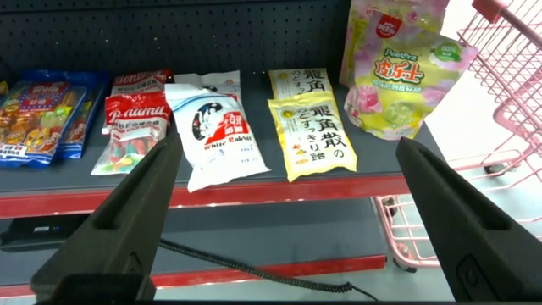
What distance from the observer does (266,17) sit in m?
0.53

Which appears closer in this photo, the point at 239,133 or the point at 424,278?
the point at 239,133

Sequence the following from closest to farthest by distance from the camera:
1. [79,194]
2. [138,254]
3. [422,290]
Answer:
[138,254]
[79,194]
[422,290]

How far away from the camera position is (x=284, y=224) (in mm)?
785

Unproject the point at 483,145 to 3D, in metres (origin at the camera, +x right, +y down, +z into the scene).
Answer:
(0.805, -0.048, 1.031)

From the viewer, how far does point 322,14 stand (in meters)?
0.53

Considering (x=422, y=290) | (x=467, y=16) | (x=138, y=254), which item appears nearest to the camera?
(x=138, y=254)

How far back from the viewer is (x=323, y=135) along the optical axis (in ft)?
1.61

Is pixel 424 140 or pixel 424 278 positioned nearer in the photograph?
pixel 424 140

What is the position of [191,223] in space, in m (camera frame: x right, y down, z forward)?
(-0.218, 0.184, 0.782)

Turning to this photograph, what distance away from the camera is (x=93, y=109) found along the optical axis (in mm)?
539

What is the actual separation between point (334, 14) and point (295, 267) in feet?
1.96

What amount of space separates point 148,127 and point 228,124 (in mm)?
142

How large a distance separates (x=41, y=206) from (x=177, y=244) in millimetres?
355

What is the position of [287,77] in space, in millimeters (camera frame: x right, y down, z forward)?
(38, -170, 589)

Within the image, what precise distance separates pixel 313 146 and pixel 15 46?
1.960ft

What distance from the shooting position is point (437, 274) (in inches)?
33.50

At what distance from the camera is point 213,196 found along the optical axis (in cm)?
44.8

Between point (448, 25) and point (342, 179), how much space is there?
13.77 inches

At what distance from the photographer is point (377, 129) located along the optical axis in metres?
0.51

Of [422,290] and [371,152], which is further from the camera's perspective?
[422,290]

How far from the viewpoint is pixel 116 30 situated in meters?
0.52

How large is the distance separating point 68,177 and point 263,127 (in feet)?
1.12
